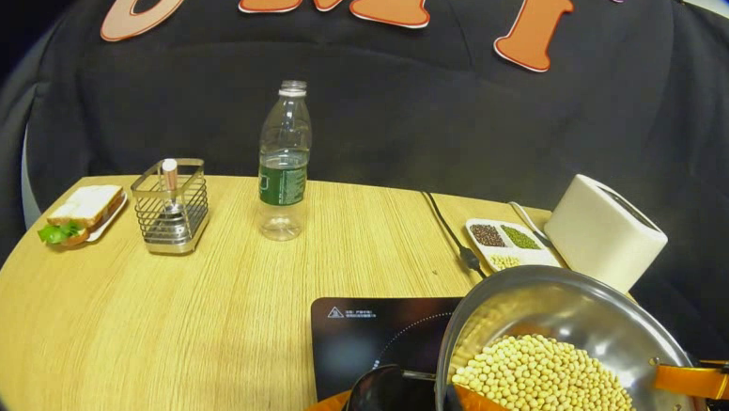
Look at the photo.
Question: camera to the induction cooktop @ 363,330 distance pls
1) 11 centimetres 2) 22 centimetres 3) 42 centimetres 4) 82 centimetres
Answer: 2

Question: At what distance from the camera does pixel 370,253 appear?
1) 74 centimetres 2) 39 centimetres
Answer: 2

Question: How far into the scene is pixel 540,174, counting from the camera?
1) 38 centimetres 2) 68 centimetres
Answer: 2

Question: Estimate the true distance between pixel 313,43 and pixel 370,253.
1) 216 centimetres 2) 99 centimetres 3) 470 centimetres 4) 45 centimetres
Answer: 4

